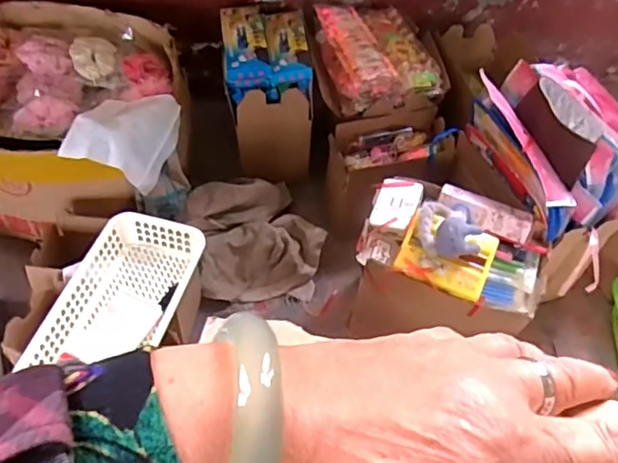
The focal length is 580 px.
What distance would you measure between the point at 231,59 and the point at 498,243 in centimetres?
51.2

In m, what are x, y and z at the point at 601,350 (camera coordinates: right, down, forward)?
(0.477, 0.194, 0.941)

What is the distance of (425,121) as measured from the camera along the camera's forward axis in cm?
102.1

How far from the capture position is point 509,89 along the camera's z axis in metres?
0.87

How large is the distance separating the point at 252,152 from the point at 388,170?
254mm

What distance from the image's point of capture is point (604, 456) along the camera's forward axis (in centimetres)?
16.7

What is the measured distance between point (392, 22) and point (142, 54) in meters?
0.46

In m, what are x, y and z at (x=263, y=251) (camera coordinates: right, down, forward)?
(-0.073, 0.032, 0.934)

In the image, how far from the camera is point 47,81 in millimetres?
888

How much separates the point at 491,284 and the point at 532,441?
0.62 metres

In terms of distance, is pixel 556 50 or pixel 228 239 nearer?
pixel 228 239

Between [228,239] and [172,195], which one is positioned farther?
[228,239]

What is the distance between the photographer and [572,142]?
0.73 m

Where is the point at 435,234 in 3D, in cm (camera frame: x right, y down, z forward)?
(15.8, 0.3, 71.8)

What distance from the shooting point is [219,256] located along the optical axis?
95.4cm

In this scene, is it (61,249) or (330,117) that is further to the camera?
(330,117)

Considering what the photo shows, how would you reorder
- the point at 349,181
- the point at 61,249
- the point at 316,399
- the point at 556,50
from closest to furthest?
the point at 316,399, the point at 61,249, the point at 349,181, the point at 556,50

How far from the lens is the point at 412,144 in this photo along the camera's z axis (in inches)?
39.57

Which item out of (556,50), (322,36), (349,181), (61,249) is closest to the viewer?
(61,249)

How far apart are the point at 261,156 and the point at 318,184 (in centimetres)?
12.7

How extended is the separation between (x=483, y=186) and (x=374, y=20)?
0.39m

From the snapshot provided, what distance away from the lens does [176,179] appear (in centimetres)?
88.6

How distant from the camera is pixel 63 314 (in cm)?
67.2
